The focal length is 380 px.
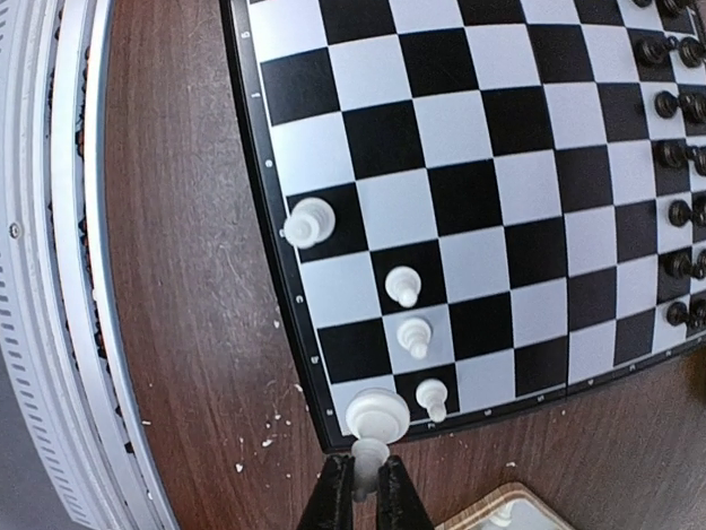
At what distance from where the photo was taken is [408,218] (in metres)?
0.167

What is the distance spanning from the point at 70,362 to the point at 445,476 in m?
0.264

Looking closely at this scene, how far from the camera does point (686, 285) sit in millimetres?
170

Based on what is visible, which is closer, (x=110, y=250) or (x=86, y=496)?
(x=110, y=250)

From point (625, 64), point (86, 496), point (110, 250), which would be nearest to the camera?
point (625, 64)

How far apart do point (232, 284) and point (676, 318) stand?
0.836 feet

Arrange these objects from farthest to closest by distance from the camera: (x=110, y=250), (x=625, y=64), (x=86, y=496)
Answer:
(x=86, y=496) > (x=110, y=250) > (x=625, y=64)

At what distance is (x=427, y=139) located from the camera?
0.521 feet

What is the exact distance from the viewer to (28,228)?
18.4 cm

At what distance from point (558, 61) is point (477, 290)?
120mm

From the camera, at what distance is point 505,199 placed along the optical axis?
0.163m

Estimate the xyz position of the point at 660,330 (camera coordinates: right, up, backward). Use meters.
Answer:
(0.184, -0.039, -0.176)

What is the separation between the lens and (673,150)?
14.9 centimetres

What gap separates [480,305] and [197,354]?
155mm

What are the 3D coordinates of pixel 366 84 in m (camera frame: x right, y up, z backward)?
(0.006, 0.078, -0.154)

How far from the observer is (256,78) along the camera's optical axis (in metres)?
0.154

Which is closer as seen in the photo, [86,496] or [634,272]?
[634,272]

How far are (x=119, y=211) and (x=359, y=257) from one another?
0.137 m

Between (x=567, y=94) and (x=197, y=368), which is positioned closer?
(x=567, y=94)

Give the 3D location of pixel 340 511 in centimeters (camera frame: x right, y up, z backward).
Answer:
(-0.3, -5.0, -6.7)

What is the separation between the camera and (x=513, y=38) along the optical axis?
147 mm

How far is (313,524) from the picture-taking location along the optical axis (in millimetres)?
61

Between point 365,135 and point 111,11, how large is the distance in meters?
0.175
